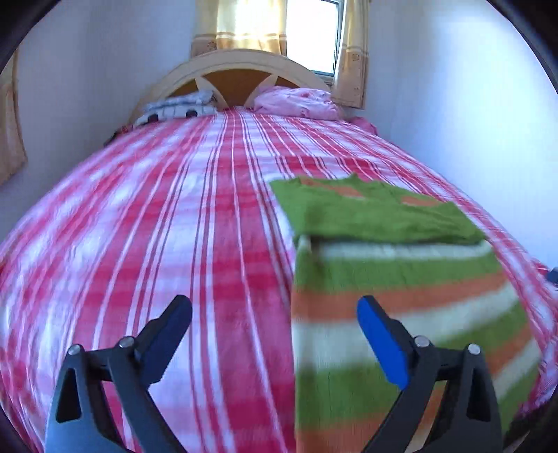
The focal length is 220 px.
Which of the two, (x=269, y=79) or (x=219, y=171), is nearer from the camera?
(x=219, y=171)

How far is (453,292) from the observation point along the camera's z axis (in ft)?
0.62

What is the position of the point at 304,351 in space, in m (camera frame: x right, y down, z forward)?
(0.025, 0.090, 0.154)

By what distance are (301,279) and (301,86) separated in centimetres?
175.0

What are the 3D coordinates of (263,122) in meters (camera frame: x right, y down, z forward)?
(-0.048, -0.579, 0.944)

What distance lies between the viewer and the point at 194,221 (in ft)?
0.98

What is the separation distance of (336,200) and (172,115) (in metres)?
1.31

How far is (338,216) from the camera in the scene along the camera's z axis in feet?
0.94

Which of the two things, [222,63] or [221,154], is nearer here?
[221,154]

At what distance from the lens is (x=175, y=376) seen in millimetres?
133

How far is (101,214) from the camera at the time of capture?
303 mm

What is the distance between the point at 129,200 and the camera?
339mm

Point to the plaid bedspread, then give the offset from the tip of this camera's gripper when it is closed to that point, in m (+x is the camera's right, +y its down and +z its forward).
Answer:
(174, 244), offset (-0.128, -0.029, 0.128)

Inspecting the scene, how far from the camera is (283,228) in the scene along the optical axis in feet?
0.98

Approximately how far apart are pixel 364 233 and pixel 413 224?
10.0 cm

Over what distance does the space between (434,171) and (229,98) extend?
1492 millimetres

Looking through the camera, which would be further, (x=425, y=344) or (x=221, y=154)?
(x=221, y=154)

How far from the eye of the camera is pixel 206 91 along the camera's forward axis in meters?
1.25
